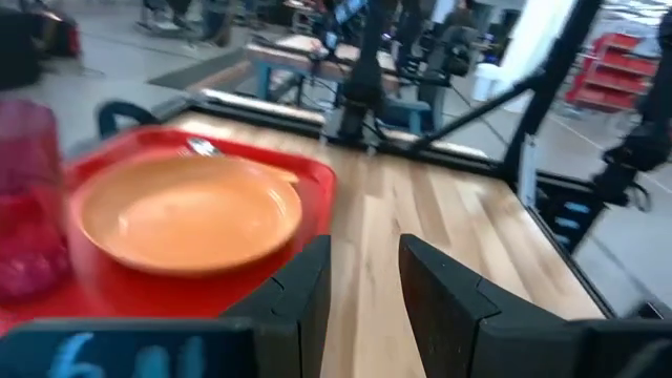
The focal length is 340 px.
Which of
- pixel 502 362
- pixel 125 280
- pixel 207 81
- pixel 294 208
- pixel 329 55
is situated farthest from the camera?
pixel 207 81

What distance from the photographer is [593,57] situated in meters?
4.323

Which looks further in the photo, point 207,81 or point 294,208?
point 207,81

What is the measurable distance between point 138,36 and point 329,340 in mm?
5628

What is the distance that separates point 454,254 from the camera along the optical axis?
48.2 cm

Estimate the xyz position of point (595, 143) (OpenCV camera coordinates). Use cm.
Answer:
(304.6, -57.4, 397.8)

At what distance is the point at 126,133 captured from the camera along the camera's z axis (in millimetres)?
560

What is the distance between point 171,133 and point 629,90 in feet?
18.519

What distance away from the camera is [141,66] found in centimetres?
359.5

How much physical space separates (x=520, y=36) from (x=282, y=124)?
4.481 m

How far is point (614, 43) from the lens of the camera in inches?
164.58

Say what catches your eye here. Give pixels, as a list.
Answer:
- silver spoon bowl [201, 147]

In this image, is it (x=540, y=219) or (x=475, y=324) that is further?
(x=540, y=219)

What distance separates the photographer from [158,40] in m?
4.713

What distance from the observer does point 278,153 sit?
606 mm

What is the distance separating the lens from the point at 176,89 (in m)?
3.208

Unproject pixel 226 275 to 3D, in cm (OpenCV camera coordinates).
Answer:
(-12.0, 9.0, 36.3)

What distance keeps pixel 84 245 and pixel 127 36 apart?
17.661ft
